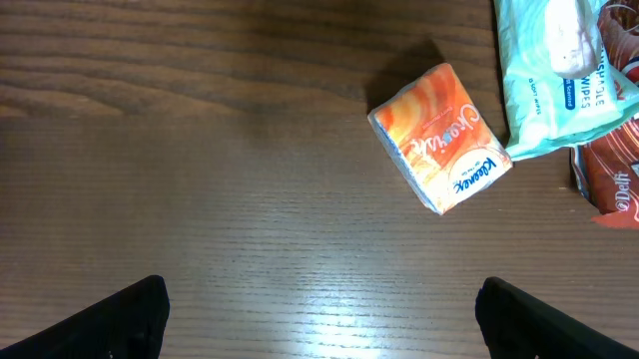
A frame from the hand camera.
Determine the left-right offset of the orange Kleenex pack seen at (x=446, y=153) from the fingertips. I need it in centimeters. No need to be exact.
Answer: Right 7cm.
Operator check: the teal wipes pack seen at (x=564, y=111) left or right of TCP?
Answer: Right.
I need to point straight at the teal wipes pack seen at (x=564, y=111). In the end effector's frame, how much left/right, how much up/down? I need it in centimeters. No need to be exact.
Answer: Right 14cm, up 3cm.
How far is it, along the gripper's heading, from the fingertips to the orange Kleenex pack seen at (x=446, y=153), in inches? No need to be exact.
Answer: 4in.
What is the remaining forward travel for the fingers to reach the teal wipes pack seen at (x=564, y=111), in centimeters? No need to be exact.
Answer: 11cm.
